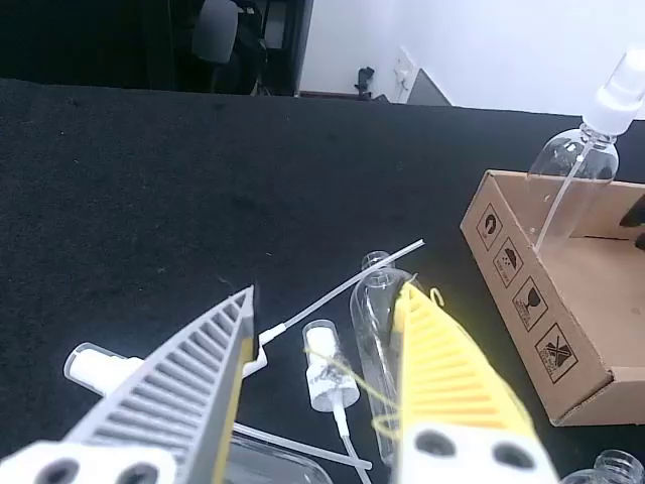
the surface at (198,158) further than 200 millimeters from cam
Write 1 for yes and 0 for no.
1

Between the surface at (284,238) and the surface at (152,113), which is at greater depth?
the surface at (152,113)

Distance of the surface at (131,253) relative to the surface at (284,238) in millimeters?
approx. 102 millimeters

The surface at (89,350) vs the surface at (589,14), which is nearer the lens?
the surface at (89,350)

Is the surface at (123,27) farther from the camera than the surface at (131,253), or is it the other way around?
the surface at (123,27)

